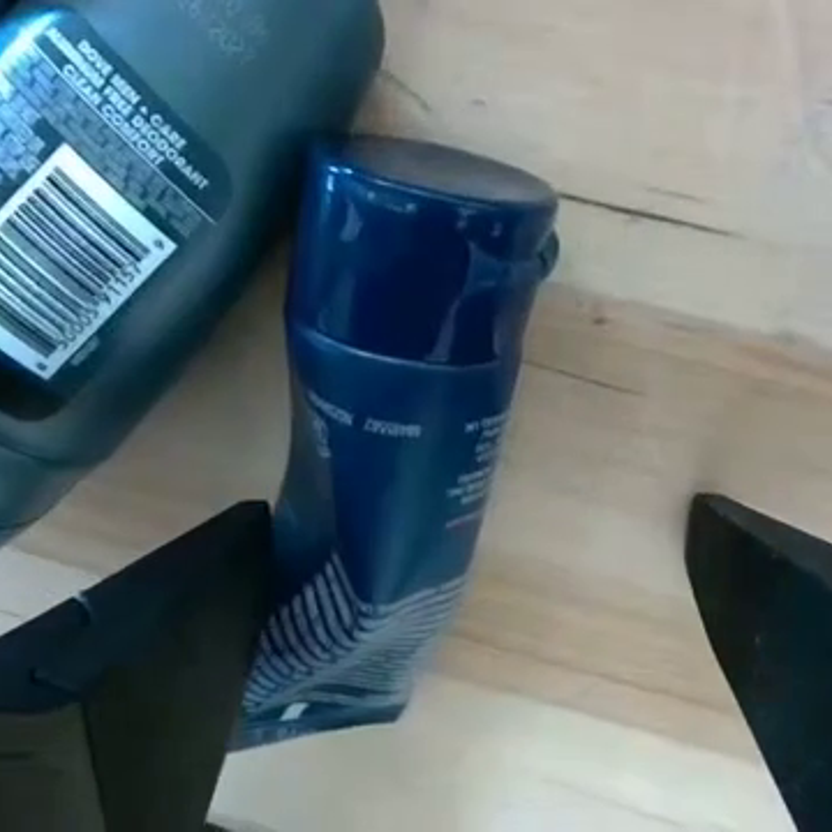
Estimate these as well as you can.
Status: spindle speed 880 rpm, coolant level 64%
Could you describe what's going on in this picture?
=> Two dark gripper fingers reach in from the lower edges over a pale wooden surface. A shiny blue tube with a striped pattern lies near the left finger, and a dark container with a barcode label is at the upper left.
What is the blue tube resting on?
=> It is resting on a light wooden surface.
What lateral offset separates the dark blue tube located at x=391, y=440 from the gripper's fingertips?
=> Estimate: 1.4 centimetres left.
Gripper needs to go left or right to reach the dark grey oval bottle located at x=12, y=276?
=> That's left.
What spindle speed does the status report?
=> 880 rpm
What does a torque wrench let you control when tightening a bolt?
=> How much torque is applied
